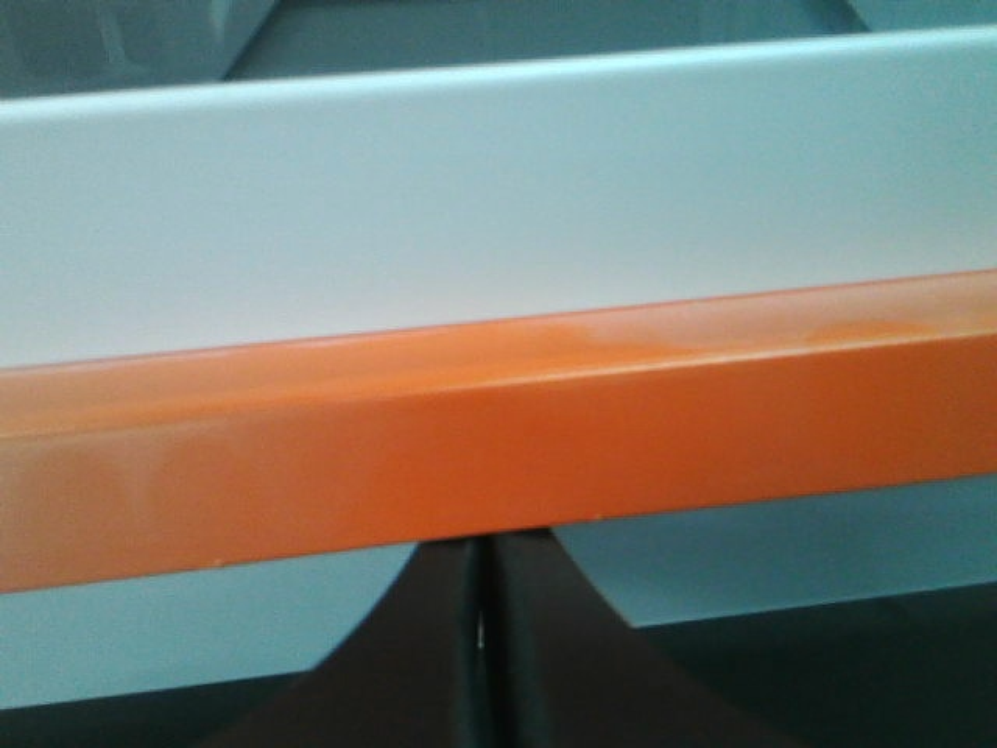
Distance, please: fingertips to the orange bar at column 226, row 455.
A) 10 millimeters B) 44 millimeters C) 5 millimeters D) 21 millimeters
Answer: B
